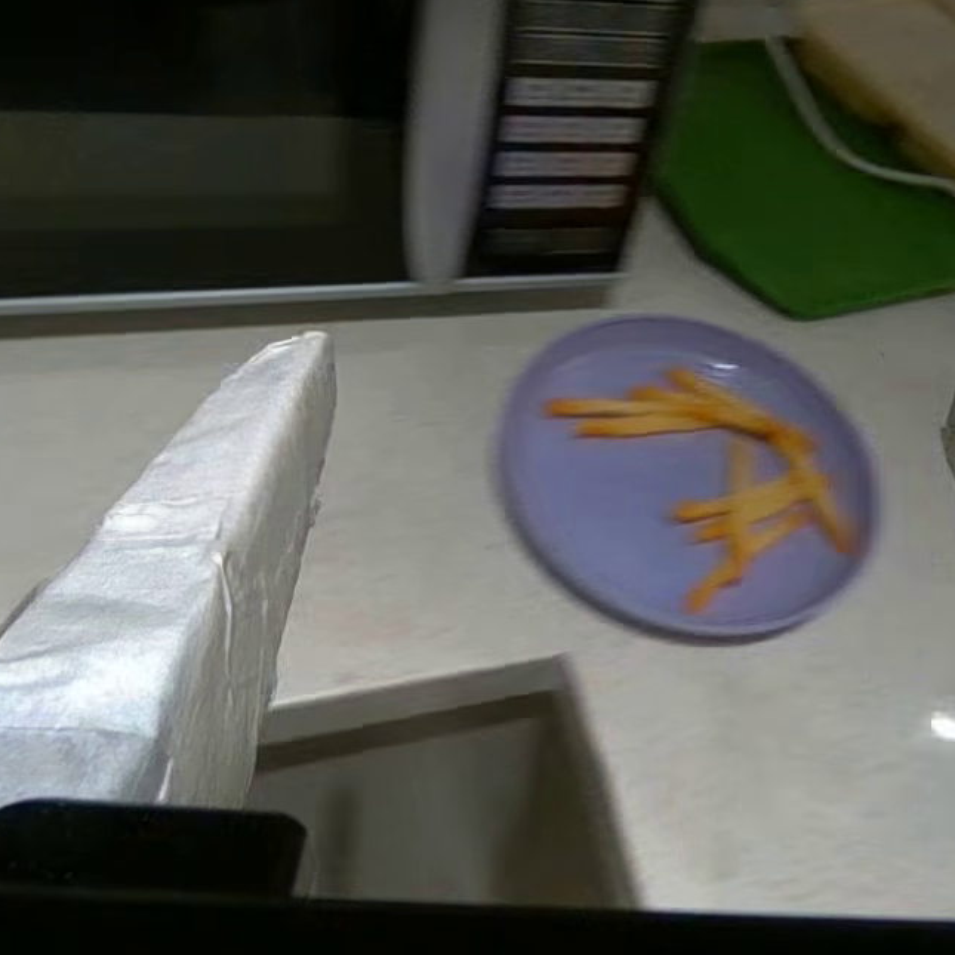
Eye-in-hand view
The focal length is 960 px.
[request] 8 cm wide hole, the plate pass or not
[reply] No.
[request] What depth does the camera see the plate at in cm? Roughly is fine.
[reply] 46 cm.
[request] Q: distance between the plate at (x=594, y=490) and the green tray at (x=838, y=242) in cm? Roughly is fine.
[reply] 27 cm.
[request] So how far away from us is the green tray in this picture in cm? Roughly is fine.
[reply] 61 cm.
